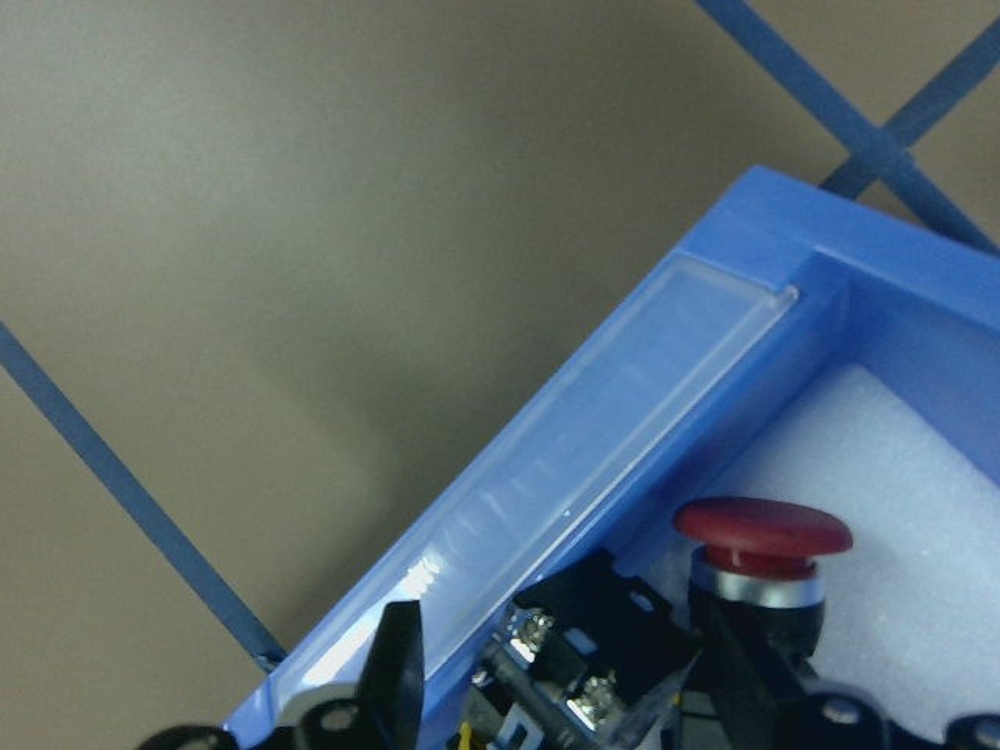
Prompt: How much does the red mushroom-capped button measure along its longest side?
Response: I make the red mushroom-capped button about 0.037 m.

